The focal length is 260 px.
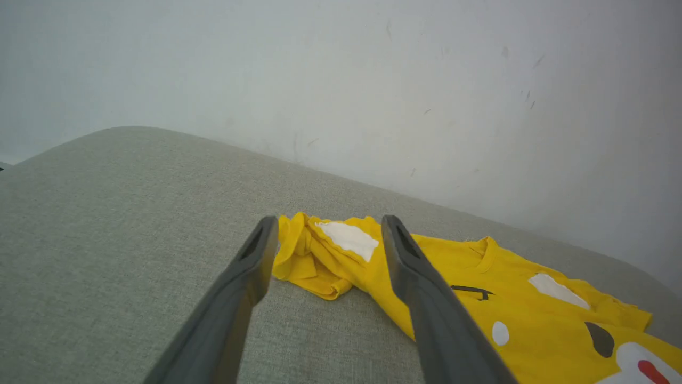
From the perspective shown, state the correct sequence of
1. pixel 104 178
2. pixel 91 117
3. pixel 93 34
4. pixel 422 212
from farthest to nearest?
pixel 91 117
pixel 93 34
pixel 422 212
pixel 104 178

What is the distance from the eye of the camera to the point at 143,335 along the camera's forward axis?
6.51 inches

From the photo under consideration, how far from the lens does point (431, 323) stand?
6.4 centimetres

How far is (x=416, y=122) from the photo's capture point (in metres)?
0.515

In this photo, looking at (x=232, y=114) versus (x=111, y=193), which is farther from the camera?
(x=232, y=114)

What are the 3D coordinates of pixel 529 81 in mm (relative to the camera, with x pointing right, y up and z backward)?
(341, 188, -451)

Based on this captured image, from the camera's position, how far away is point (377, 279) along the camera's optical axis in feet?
0.672

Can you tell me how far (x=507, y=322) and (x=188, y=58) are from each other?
629 mm

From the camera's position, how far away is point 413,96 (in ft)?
1.605

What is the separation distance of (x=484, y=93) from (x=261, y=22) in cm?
41.8

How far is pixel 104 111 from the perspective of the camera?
1.889ft

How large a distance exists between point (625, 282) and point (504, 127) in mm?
322

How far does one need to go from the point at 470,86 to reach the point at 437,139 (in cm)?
11.3

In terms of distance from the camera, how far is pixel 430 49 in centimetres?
44.5

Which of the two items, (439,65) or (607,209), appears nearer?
(439,65)

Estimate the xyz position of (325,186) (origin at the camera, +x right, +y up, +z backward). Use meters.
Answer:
(-0.018, 0.001, -0.391)

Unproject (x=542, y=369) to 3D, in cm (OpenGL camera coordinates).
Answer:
(15.7, -14.0, -19.1)

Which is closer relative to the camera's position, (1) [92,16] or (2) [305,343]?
(2) [305,343]

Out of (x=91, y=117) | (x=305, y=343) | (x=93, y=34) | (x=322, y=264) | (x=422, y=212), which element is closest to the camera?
(x=305, y=343)

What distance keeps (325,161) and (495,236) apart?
1.159ft

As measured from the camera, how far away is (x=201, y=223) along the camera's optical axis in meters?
0.257

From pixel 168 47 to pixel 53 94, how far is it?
1.126 feet

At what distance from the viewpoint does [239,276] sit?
7.4cm
